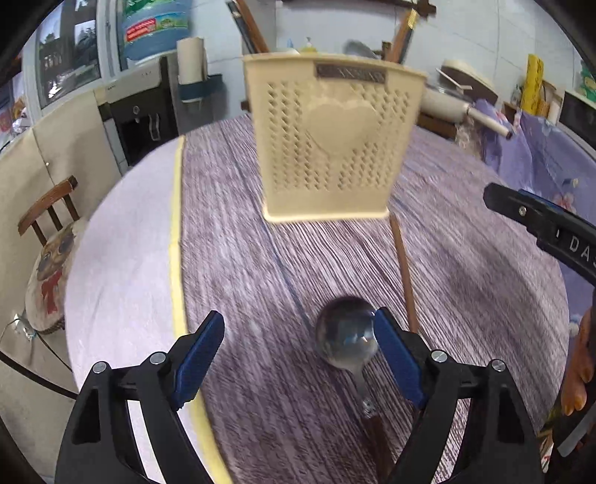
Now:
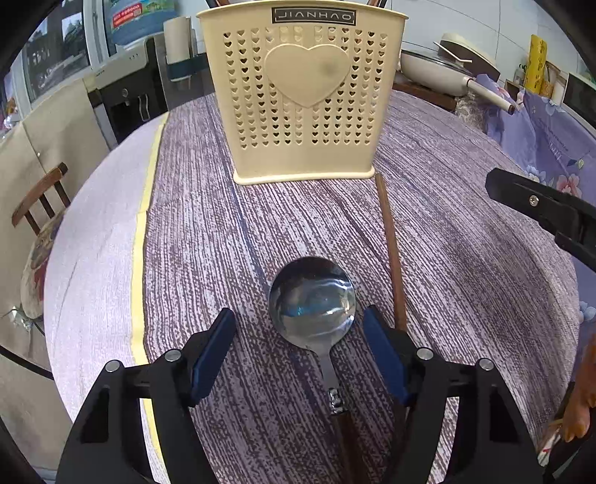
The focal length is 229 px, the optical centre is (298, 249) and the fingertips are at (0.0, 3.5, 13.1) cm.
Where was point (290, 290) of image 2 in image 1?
[328, 324]
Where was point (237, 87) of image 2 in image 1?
[276, 134]
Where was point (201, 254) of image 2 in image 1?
[243, 289]
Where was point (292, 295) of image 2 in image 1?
[330, 327]
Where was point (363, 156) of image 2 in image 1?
[381, 199]
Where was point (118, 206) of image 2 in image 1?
[146, 234]
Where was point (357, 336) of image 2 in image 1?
[382, 357]
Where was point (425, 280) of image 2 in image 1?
[433, 310]
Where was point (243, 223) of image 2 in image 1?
[278, 261]
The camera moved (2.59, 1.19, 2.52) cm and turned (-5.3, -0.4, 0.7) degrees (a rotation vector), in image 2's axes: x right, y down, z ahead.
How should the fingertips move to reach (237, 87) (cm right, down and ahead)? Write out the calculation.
In image 1: (276, 134)
Lens distortion: too large to triangulate
Estimated depth: about 12.3 cm
Right of the camera: about -4.2 cm
Down from the camera: about -11.1 cm
Offset = (right, down, depth) - fingertips = (-4.2, -11.1, 12.3) - (0.0, 3.5, 13.1) = (-4.2, -14.6, -0.8) cm
Between the fingers? no
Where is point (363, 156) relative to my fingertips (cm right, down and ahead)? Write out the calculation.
In image 1: (381, 199)
Lens distortion: small
With the camera's turn undone = (381, 199) rotated by (5.3, 0.4, -0.7) degrees = (384, 175)
Shift in x = 384 - 363 = 21 px
Pixels from centre = 384 - 298 = 86 px
Depth = (focal length * move right - pixels from centre * move ahead) / shift = (229 * 2.59 - 86 * 2.52) / 21 = (593.11 - 216.72) / 21 = 376.39 / 21 = 17.9 cm
Right of the camera: about 5.6 cm
Down from the camera: about -8.0 cm
Offset = (right, down, depth) - fingertips = (5.6, -8.0, 17.9) - (0.0, 3.5, 13.1) = (5.6, -11.5, 4.8) cm
Between the fingers? no
